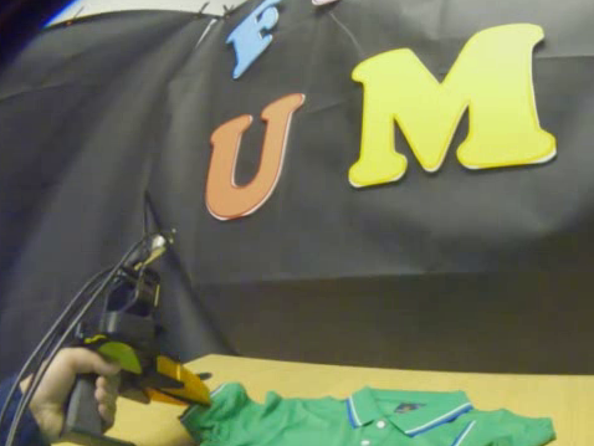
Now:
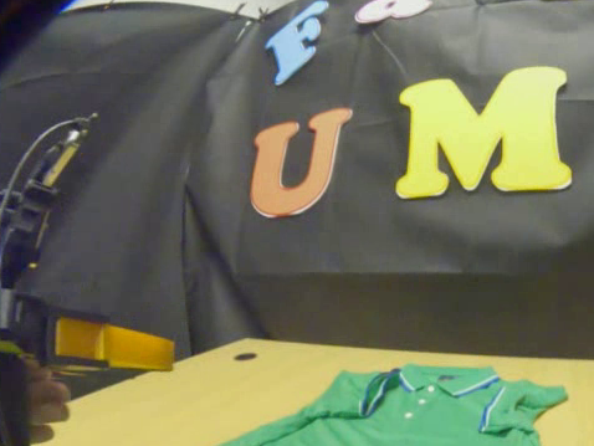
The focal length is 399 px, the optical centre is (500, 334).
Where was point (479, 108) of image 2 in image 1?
[440, 75]
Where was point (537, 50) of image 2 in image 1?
[509, 9]
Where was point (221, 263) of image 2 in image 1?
[182, 274]
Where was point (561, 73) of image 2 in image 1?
[537, 29]
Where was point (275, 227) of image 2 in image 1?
[227, 231]
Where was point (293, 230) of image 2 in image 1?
[245, 233]
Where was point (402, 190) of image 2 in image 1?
[355, 178]
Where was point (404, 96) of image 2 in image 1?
[357, 71]
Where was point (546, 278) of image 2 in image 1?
[530, 276]
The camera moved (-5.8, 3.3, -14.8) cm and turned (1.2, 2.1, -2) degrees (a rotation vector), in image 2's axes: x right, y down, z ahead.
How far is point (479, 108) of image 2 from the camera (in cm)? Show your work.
Match in image 1: (440, 75)
Lens distortion: too large to triangulate
Estimated depth ≈ 69.4 cm
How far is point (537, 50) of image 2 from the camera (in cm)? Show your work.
Match in image 1: (509, 9)
Lens distortion: too large to triangulate
Estimated depth ≈ 64.6 cm
